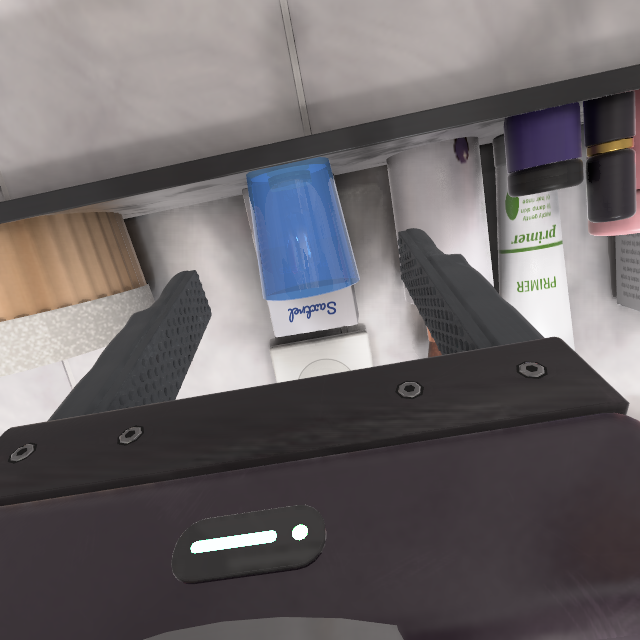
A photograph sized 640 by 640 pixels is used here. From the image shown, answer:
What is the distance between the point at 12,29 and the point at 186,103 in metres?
0.134

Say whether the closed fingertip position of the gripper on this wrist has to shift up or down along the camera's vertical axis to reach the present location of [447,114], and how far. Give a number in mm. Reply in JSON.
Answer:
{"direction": "up", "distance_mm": 72}

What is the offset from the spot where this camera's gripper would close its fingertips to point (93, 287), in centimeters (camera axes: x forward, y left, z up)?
(6.0, 12.9, -0.1)

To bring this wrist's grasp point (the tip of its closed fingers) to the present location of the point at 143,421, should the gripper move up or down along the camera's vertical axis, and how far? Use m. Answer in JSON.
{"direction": "down", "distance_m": 0.040}

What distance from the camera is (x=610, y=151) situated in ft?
0.617

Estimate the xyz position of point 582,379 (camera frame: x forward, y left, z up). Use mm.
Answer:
(64, -42, -9)

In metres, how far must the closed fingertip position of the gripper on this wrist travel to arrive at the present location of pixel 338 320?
0.115

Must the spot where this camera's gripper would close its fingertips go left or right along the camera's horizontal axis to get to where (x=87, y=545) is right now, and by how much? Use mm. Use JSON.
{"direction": "left", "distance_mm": 22}

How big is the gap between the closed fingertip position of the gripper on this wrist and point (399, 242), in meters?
0.046

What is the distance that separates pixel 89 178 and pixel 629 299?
1.401 feet

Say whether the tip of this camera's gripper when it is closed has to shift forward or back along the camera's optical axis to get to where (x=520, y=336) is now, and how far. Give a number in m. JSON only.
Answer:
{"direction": "back", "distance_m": 0.091}

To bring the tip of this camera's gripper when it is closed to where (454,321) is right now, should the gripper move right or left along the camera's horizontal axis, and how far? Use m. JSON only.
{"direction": "right", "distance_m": 0.046}

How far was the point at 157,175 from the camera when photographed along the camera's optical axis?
0.624 ft

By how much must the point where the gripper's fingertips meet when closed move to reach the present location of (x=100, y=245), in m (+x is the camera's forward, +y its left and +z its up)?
(0.067, 0.129, 0.026)

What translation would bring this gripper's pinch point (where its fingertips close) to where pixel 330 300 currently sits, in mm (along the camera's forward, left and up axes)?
(108, -17, -7)

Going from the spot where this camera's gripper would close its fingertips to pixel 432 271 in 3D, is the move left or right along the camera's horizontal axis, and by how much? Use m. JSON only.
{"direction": "right", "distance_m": 0.047}

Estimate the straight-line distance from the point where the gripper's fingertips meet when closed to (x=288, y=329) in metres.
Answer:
0.121

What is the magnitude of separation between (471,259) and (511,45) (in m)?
0.163

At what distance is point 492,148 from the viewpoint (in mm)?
300

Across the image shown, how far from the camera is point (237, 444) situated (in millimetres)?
65
